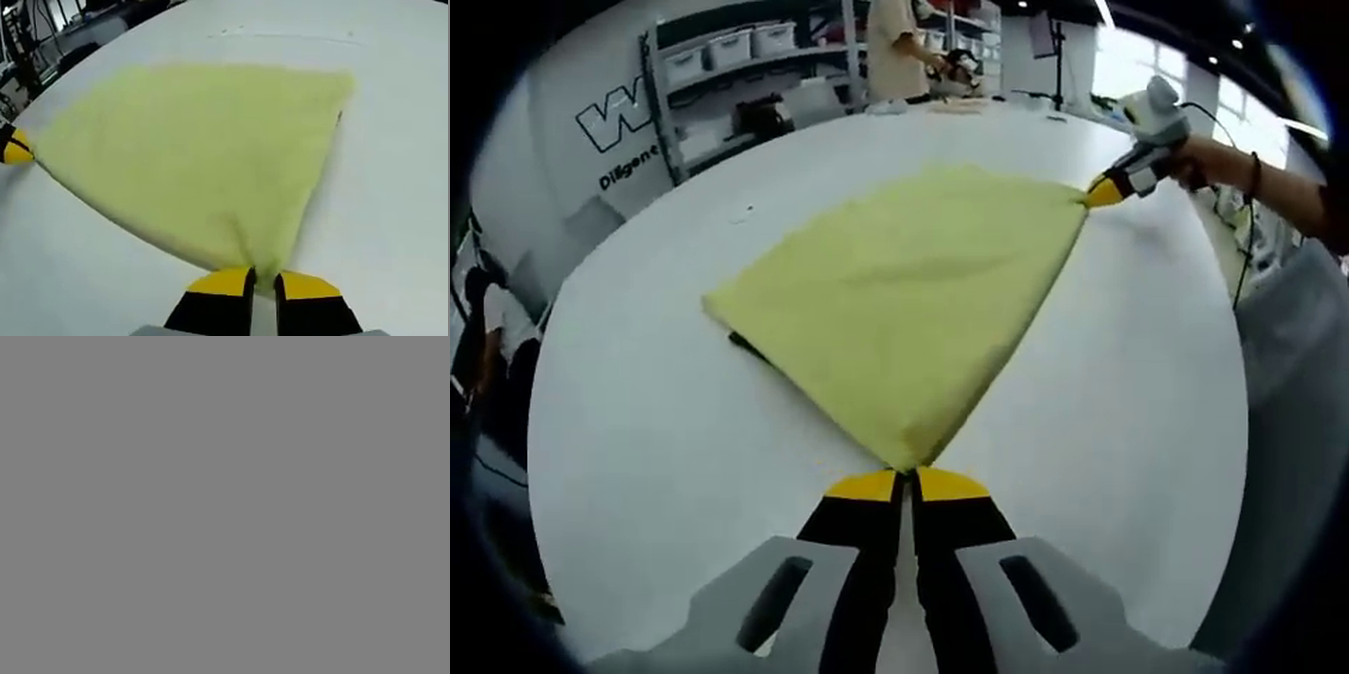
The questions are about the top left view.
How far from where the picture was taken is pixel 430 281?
9.2cm

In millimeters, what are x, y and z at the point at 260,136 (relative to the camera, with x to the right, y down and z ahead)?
(28, -24, 189)

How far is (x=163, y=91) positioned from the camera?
291 millimetres

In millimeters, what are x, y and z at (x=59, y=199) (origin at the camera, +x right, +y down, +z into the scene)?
(-169, 33, 215)

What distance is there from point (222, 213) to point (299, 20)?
0.414m

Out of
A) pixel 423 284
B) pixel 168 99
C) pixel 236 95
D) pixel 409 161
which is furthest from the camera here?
pixel 168 99

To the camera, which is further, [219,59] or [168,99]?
[219,59]

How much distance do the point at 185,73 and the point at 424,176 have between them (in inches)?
11.54

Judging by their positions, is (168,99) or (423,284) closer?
(423,284)

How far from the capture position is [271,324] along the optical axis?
0.352 ft

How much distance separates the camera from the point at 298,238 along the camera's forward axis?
5.33 inches

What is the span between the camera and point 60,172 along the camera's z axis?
0.240 metres

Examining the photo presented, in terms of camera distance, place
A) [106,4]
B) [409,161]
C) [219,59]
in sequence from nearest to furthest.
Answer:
1. [409,161]
2. [219,59]
3. [106,4]

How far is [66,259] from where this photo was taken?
0.164 m

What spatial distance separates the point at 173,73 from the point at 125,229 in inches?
9.10

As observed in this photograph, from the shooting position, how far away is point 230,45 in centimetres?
36.3

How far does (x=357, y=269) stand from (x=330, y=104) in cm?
14.3

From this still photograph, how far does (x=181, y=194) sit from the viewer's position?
170 mm

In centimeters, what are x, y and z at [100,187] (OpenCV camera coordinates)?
(-10.8, 1.8, 20.0)

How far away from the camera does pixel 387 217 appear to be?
0.415 feet

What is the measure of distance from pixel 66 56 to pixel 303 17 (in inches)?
102.27

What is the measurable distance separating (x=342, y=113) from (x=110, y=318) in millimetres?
236

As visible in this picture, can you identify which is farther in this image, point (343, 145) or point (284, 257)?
point (343, 145)
